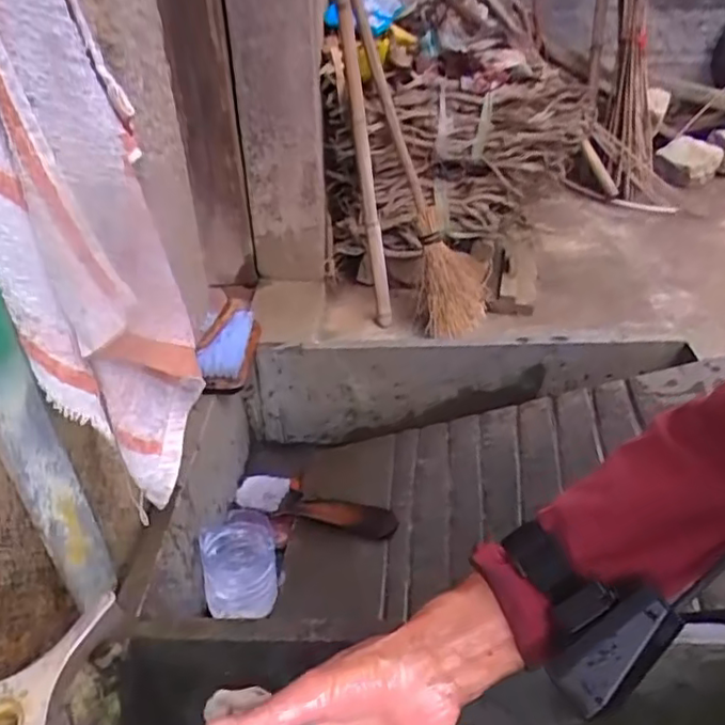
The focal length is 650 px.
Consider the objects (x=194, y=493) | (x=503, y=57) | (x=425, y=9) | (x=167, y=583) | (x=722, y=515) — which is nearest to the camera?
(x=722, y=515)

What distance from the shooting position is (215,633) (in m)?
0.475

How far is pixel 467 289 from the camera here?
6.827 feet

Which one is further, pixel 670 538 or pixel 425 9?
pixel 425 9

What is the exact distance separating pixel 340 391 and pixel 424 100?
1467mm

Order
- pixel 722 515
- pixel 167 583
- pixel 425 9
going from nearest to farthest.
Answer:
pixel 722 515, pixel 167 583, pixel 425 9

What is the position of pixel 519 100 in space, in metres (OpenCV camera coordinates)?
(0.467, -0.779, 1.934)

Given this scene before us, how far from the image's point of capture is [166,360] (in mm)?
440

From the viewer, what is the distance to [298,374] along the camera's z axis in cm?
80.2

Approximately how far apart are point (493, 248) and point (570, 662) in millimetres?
2063

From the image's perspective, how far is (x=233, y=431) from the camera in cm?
75.8

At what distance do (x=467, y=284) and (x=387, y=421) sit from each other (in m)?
1.350

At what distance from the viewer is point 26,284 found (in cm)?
36.2

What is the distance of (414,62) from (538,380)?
5.192 feet

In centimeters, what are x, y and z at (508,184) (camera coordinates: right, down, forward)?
(47.6, -58.0, 211.5)

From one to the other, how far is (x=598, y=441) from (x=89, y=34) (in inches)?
21.80

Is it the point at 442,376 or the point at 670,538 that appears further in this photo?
the point at 442,376

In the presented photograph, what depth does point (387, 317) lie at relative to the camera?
2103 millimetres

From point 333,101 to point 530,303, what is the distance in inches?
37.15

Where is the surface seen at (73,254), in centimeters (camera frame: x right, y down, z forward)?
(-15.9, -5.9, 35.7)

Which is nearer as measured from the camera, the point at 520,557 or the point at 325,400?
the point at 520,557

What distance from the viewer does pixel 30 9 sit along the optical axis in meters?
0.314

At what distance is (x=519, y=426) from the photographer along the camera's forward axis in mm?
709
